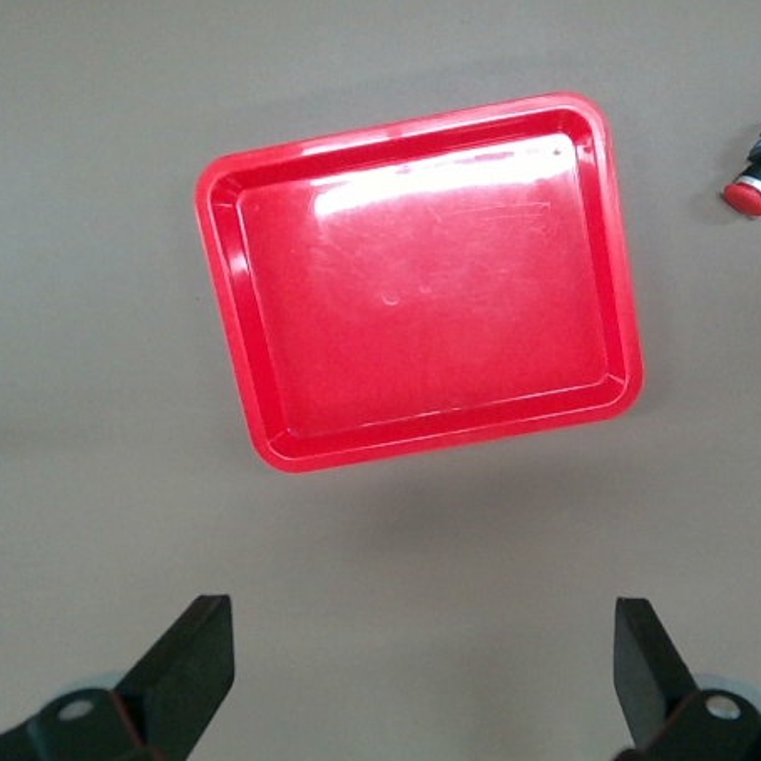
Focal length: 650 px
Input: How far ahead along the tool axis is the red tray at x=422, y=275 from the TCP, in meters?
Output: 0.391 meters along the approach axis.
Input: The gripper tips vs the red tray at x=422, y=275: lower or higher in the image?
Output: The gripper tips are lower in the image.
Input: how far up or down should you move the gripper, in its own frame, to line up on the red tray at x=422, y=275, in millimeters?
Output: Go 105 millimeters up.
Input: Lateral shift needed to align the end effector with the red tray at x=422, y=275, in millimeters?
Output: Just about 28 millimeters to the left.
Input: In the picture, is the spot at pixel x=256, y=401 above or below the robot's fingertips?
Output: In the picture, the spot at pixel x=256, y=401 is above the robot's fingertips.
